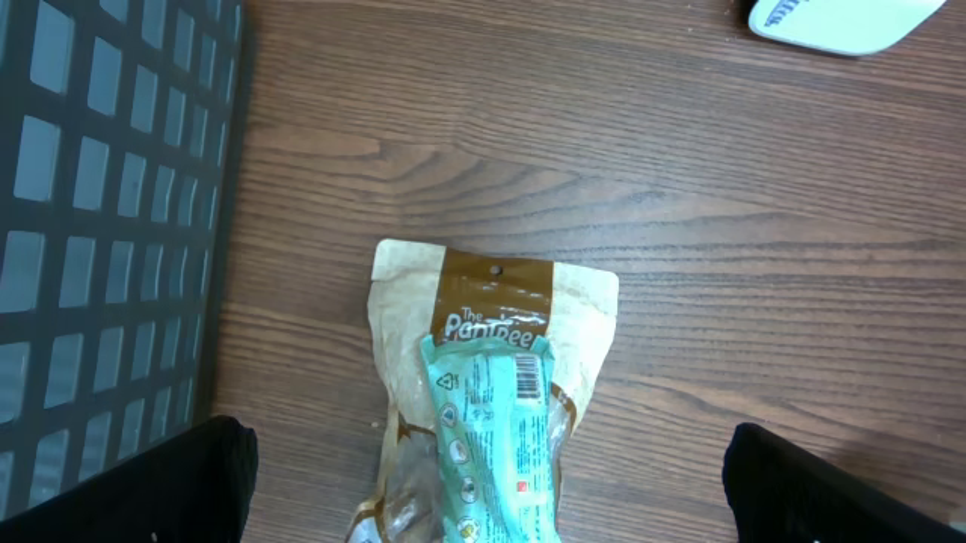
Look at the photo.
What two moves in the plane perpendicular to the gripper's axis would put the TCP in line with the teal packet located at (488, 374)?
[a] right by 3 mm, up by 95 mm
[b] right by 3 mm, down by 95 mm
b

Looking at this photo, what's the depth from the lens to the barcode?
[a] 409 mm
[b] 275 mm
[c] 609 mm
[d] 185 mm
b

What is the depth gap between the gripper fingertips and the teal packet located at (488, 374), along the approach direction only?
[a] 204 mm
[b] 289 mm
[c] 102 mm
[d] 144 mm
d

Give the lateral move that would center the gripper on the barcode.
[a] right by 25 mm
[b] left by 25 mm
a

